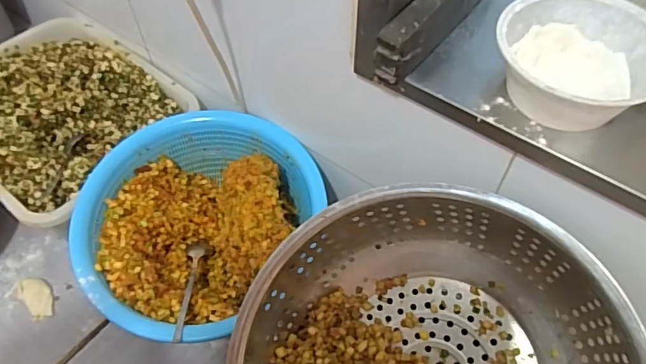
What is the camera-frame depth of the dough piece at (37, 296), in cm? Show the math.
Edges: (36, 278), (36, 319)
True size across the line of sight ≈ 5.9 cm
Size in the image = 319 - 278 = 41 px
Focal length ≈ 510 px
Distance = focal length · true size / size in the image = 510 · 5.9 / 41 = 73.4 cm
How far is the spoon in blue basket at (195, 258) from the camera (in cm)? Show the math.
Edges: (202, 243), (172, 341)
True size across the line of sight ≈ 13.2 cm
Size in the image = √((202 - 172)² + (341 - 243)²) = 102 px
Distance = focal length · true size / size in the image = 510 · 13.2 / 102 = 66.0 cm
